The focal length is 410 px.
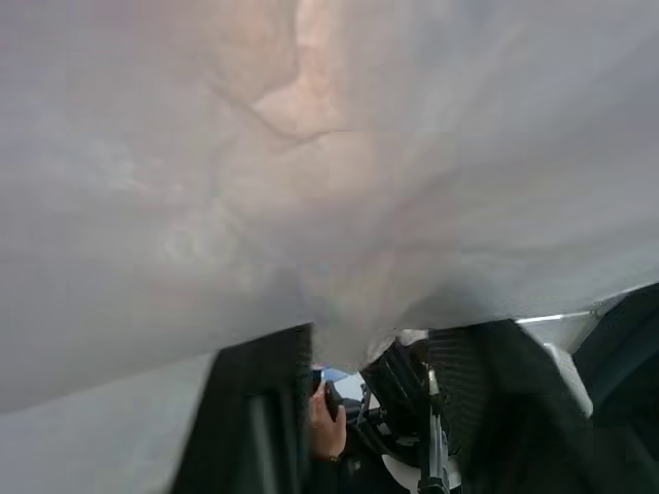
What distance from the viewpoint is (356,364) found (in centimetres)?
8.1

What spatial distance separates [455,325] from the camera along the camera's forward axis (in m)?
0.072

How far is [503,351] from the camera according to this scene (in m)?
0.068

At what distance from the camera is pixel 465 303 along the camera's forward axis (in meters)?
0.073

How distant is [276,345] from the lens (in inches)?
2.76

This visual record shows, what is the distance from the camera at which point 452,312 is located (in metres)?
0.070

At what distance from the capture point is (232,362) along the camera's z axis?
67mm
